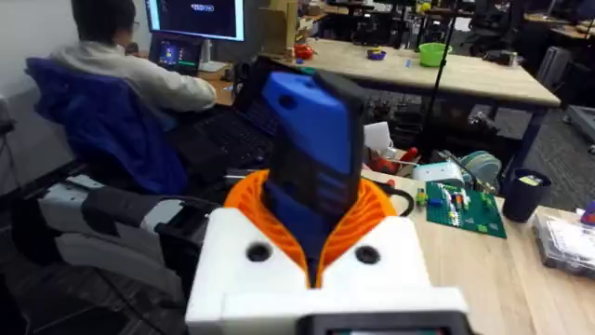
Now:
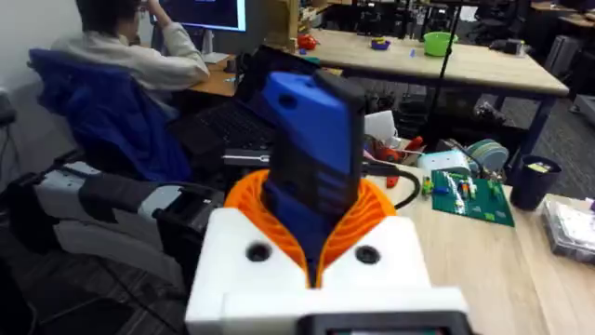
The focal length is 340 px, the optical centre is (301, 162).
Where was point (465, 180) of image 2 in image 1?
[458, 191]
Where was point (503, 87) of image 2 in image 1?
[496, 98]
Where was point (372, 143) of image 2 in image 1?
[367, 154]
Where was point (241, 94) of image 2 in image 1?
[239, 105]
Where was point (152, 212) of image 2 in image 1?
[154, 227]
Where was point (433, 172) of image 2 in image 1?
[427, 184]
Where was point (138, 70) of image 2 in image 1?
[134, 80]
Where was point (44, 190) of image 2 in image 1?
[47, 203]
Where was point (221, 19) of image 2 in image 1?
[219, 28]
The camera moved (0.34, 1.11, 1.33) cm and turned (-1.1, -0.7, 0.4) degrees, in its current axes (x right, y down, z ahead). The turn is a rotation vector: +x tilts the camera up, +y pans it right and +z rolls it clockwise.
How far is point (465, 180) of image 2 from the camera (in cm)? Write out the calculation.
Same point in image 1: (458, 191)
Lens distortion: small
Without the rotation = (458, 191) rotated by (1.1, 0.7, -0.4) degrees = (463, 183)
Shift in y = 183 - 180 = 3 px, too small to triangulate
Depth ≈ 80.3 cm
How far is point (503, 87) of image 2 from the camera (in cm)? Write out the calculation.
Same point in image 1: (496, 98)
Lens distortion: small
Without the rotation = (496, 98) rotated by (1.1, 0.7, -0.4) degrees = (502, 89)
Shift in y = 89 - 87 = 2 px, too small to triangulate
Depth ≈ 203.6 cm
